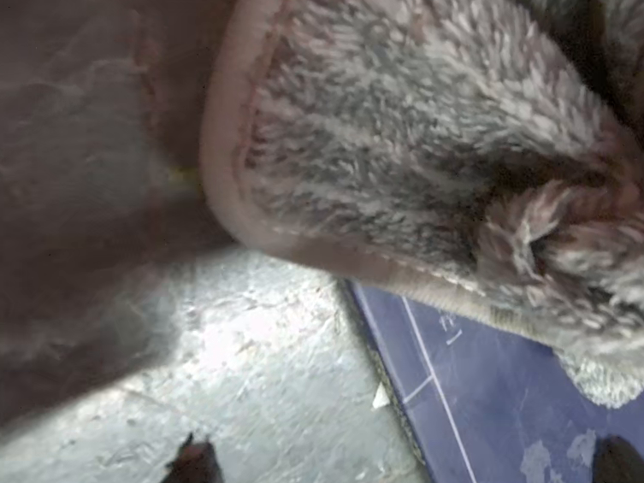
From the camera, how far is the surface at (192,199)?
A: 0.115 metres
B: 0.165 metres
A
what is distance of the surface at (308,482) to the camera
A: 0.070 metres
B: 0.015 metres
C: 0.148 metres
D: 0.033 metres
C
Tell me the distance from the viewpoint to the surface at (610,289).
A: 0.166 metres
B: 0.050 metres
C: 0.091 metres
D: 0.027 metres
C
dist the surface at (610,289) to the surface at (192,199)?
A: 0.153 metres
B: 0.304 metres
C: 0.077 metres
C
